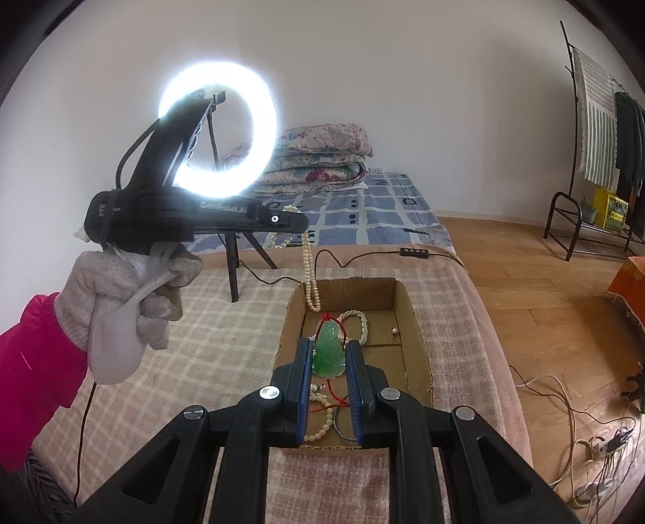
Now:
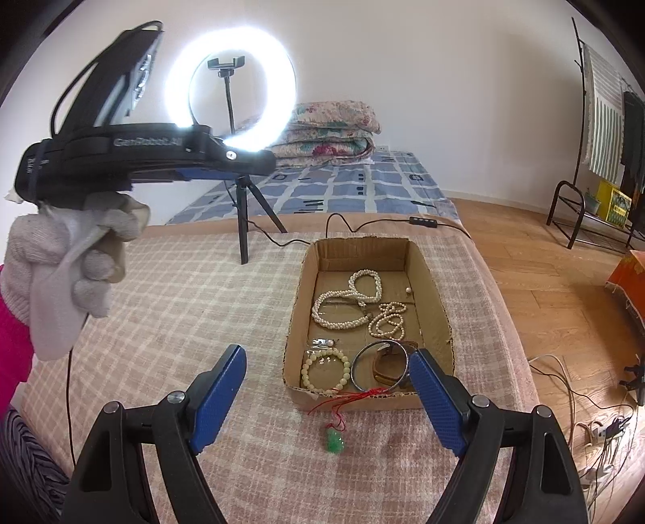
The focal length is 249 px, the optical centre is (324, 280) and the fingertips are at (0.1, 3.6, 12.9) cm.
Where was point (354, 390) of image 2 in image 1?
[336, 436]
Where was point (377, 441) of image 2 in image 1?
[359, 483]
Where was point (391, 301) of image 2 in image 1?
[376, 343]
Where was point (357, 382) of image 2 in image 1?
[339, 428]
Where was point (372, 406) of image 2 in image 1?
[352, 452]
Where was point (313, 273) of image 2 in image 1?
[300, 314]
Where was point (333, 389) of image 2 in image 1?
[316, 435]
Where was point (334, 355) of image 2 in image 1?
[318, 401]
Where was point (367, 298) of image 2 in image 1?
[353, 341]
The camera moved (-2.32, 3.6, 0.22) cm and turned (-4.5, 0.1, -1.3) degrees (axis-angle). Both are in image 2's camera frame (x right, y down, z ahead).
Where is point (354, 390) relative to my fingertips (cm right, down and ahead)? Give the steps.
Same point in image 1: (336, 436)
Lens distortion: large, but it has little effect on this depth
Without the rotation = (336, 436) rotated by (4.5, -0.1, 1.3) degrees = (332, 410)
Parallax in x = 332 - 354 = -22 px
Pixels from centre = 332 - 324 = 8 px
Depth = (focal length * move right - pixels from centre * move ahead) / parallax = (249 * (-2.32) - 8 * 0.22) / (-22) = (-577.68 - 1.76) / (-22) = -579.44 / (-22) = 26.3 cm
Right of the camera ~ 3.4 cm
Down from the camera ~ 12.6 cm
From the fingertips = (right, down, depth) - fingertips = (3.4, 12.6, 26.3) - (0.1, 3.6, 12.9) = (3.3, 9.0, 13.4) cm
Is that point where the fingertips would close? no
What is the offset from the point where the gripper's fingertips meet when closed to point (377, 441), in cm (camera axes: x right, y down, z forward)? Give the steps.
Same point in image 1: (359, 483)
Lens distortion: too large to triangulate
Estimated depth ~ 21.5 cm
Right of the camera ~ 5.5 cm
Down from the camera ~ 16.9 cm
From the fingertips = (right, down, depth) - fingertips = (5.5, 16.9, 21.5) - (0.1, 3.6, 12.9) = (5.4, 13.3, 8.6) cm
Is that point where the fingertips would close? no
